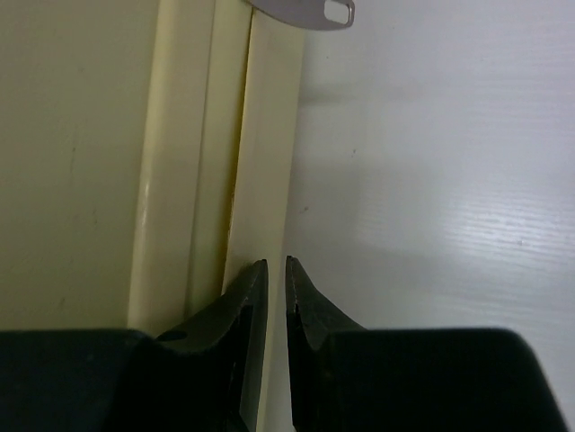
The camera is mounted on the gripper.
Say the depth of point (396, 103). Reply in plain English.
Looks like 202 mm.

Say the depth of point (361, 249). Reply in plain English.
Looks like 204 mm.

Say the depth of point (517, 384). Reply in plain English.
Looks like 28 mm.

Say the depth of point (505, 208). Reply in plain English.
Looks like 184 mm.

